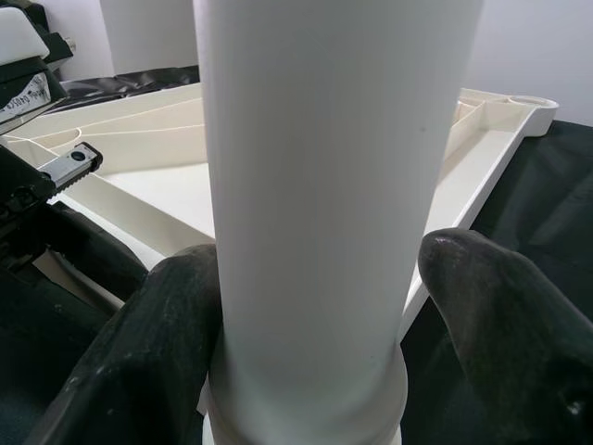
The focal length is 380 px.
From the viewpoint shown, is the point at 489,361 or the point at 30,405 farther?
the point at 30,405

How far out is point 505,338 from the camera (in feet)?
0.207

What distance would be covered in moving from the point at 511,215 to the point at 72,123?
346 millimetres

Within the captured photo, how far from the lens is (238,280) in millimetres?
66

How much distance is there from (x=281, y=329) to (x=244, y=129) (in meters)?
0.034

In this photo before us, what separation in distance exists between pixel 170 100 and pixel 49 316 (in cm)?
30.3

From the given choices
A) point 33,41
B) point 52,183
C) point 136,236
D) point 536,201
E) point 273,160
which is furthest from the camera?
point 536,201

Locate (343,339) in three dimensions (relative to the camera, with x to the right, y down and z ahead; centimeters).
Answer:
(0.8, 2.1, 6.5)

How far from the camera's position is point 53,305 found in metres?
0.133

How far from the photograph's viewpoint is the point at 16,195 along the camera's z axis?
0.135m

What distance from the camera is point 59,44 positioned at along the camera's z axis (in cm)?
11.9

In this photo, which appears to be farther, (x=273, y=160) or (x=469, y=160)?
(x=469, y=160)

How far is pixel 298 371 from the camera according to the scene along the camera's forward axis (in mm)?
67

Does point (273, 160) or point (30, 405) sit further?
point (30, 405)

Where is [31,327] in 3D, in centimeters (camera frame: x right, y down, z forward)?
(-9.2, 3.8, 13.0)

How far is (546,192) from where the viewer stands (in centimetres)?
31.3

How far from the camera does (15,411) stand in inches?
4.77

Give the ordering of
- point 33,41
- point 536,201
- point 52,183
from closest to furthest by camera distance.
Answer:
point 33,41
point 52,183
point 536,201

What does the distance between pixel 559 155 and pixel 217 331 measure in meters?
0.437

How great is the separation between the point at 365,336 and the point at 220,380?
3.0 centimetres

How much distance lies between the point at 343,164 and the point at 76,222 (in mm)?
140

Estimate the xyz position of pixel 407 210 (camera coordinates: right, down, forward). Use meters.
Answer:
(0.018, -0.001, 0.060)

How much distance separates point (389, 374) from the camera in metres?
0.076
